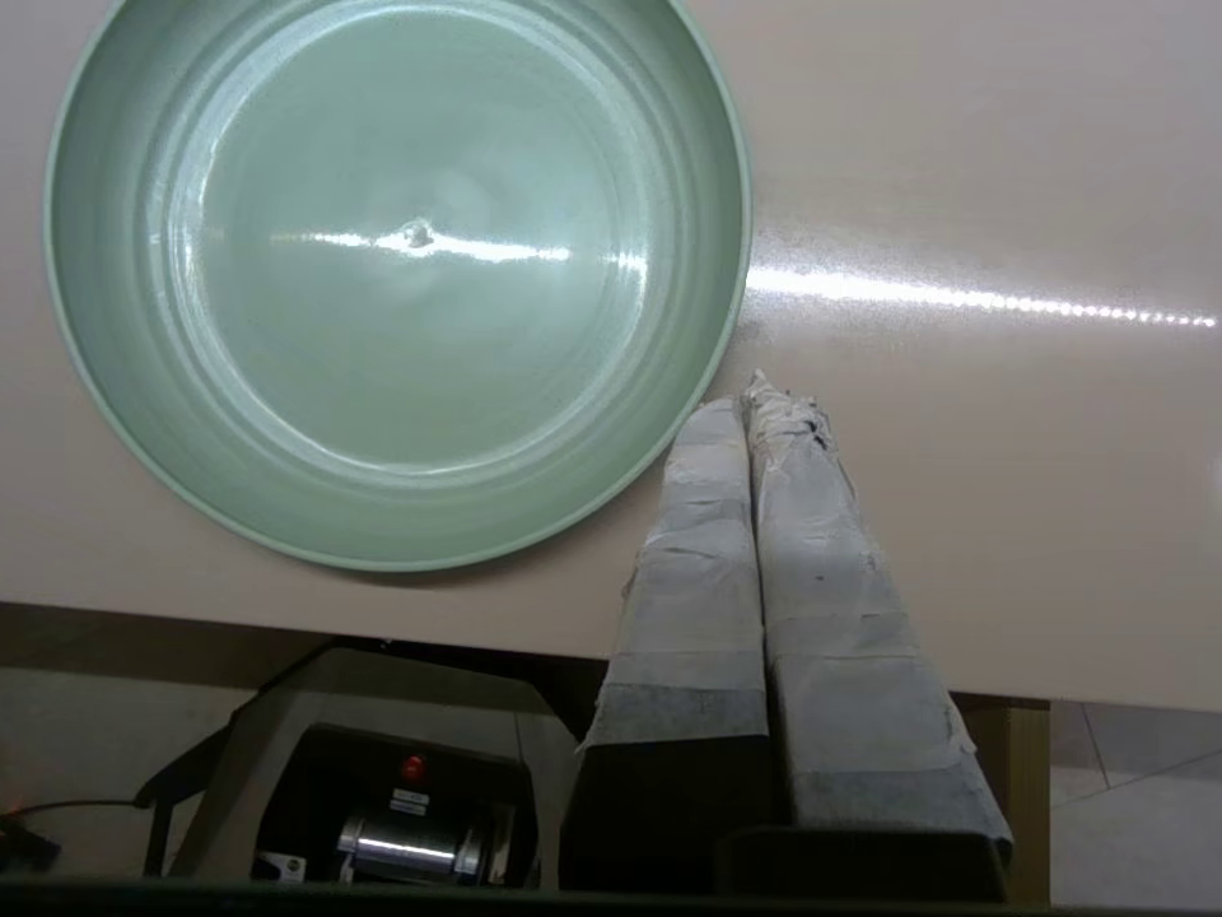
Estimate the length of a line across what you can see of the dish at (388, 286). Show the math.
Real size ≈ 19.6 cm
Endpoints: (51, 286), (744, 286)
Size in pixels = 744 - 51 = 693 px
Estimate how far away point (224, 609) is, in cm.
25.6
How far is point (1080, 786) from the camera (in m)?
1.16
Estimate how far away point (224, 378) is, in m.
0.26
